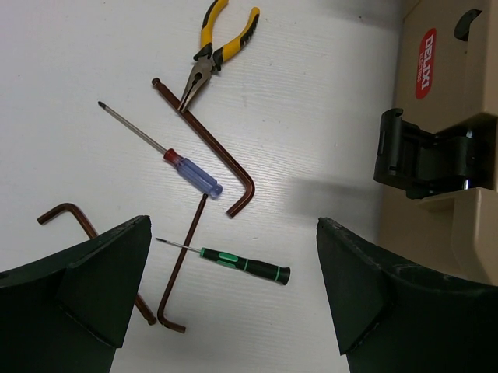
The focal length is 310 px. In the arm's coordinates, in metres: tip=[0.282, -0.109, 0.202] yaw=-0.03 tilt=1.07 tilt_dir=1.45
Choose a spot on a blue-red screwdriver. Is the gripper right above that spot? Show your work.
Blue-red screwdriver: at (187, 169)
Going straight down, the gripper lands at: (212, 235)
Offset right in the picture ≈ -0.030 m
Offset up in the picture ≈ 0.071 m
Picture right, in the arm's axes = (cos(yaw), sin(yaw)) = (cos(-0.03), sin(-0.03)) = (1.000, -0.030)
Picture up, in the arm's axes = (-sin(yaw), cos(yaw)) = (0.030, 1.000)
Move = offset right · picture right + offset up · picture up = -0.030 · (1.000, -0.030) + 0.071 · (0.030, 1.000) = (-0.028, 0.072) m
Target = tip + move = (0.282, -0.109) + (-0.028, 0.072) = (0.254, -0.037) m
Distance to move = √((-0.028)² + 0.072²) = 0.077 m
Lined up (within 0.02 m)? 0.077 ≥ 0.02, so no
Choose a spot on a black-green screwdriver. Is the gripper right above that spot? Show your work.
Black-green screwdriver: at (246, 266)
Going straight down, the gripper lands at: (212, 235)
Offset right in the picture ≈ 0.035 m
Offset up in the picture ≈ -0.032 m
Picture right, in the arm's axes = (cos(yaw), sin(yaw)) = (cos(-0.03), sin(-0.03)) = (1.000, -0.030)
Picture up, in the arm's axes = (-sin(yaw), cos(yaw)) = (0.030, 1.000)
Move = offset right · picture right + offset up · picture up = 0.035 · (1.000, -0.030) + (-0.032) · (0.030, 1.000) = (0.034, -0.033) m
Target = tip + move = (0.282, -0.109) + (0.034, -0.033) = (0.316, -0.142) m
Distance to move = √(0.034² + (-0.033)²) = 0.047 m
Lined up (within 0.02 m)? 0.047 ≥ 0.02, so no
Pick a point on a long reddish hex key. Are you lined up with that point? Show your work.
Long reddish hex key: at (208, 144)
Going straight down, the gripper lands at: (212, 235)
Offset right in the picture ≈ -0.007 m
Offset up in the picture ≈ 0.103 m
Picture right, in the arm's axes = (cos(yaw), sin(yaw)) = (cos(-0.03), sin(-0.03)) = (1.000, -0.030)
Picture up, in the arm's axes = (-sin(yaw), cos(yaw)) = (0.030, 1.000)
Move = offset right · picture right + offset up · picture up = -0.007 · (1.000, -0.030) + 0.103 · (0.030, 1.000) = (-0.004, 0.103) m
Target = tip + move = (0.282, -0.109) + (-0.004, 0.103) = (0.278, -0.006) m
Distance to move = √((-0.004)² + 0.103²) = 0.103 m
Lined up (within 0.02 m)? 0.103 ≥ 0.02, so no
